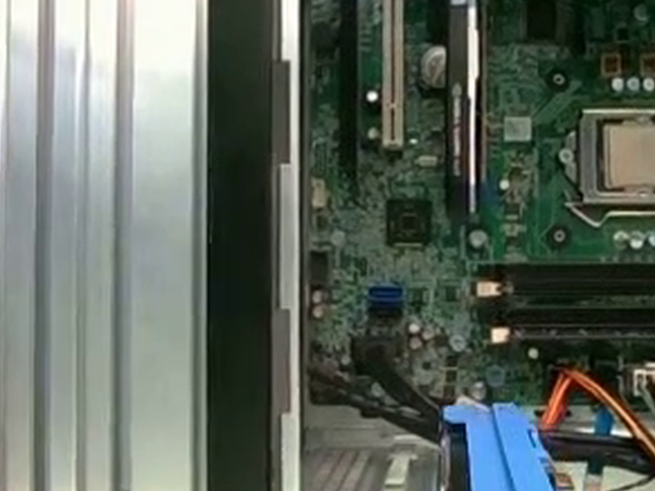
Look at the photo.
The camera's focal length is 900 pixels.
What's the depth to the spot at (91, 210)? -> 462 mm
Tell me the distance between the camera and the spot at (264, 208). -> 274 mm
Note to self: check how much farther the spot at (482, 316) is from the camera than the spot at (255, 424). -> 129 mm
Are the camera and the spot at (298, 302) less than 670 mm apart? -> yes
